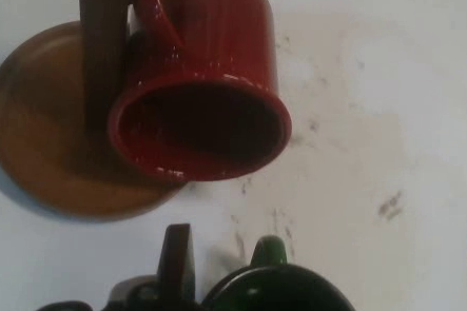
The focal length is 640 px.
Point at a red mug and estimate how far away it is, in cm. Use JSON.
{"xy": [199, 114], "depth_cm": 39.7}
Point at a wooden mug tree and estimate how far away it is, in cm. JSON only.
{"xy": [52, 93], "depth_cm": 42.1}
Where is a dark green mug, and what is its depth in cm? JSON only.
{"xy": [284, 296], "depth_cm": 32.5}
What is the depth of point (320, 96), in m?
0.476
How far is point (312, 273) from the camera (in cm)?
32.1
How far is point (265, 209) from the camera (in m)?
0.422
